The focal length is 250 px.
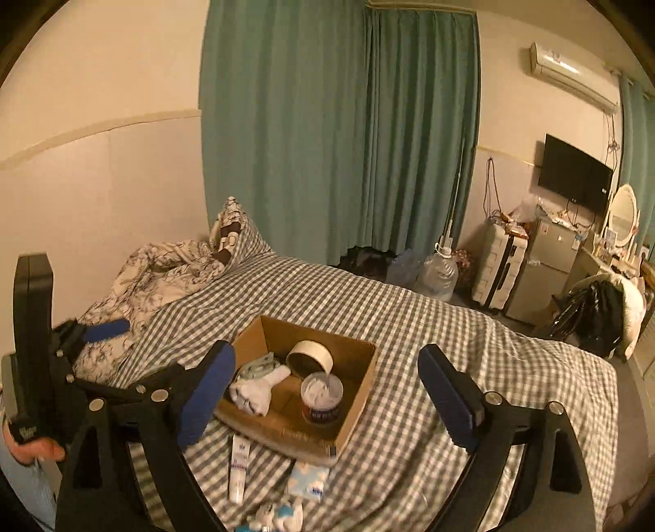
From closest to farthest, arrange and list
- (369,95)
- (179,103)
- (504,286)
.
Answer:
(179,103)
(504,286)
(369,95)

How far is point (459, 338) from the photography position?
19.16 inches

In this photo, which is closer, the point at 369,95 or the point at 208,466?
the point at 208,466

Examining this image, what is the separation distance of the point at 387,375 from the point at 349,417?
0.568 ft

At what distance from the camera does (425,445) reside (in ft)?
0.986

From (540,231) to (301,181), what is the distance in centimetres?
160.7

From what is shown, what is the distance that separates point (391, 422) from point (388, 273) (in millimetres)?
1547

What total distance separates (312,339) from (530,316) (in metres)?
1.901

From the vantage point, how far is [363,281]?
69.7 cm

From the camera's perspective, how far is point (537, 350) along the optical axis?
0.386m

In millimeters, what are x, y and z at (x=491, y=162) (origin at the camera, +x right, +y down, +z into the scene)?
(1297, -892, 1547)

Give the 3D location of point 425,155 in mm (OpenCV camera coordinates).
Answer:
(818, -996, 1825)

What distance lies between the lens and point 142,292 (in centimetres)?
55.0

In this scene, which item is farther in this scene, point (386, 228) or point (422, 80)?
point (386, 228)

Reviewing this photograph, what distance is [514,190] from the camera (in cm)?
151.3

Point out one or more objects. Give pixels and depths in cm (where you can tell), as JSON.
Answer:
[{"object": "small plush toy", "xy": [279, 514]}, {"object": "tape roll", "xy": [310, 357], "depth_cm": 42.8}, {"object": "blue tissue pack", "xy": [308, 477], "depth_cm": 27.5}, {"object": "water jug", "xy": [440, 271]}, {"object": "white tube", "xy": [238, 466], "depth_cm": 28.3}, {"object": "small fridge", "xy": [544, 269], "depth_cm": 129.3}]

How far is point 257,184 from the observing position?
1.088 metres

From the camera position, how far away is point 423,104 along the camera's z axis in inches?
64.88
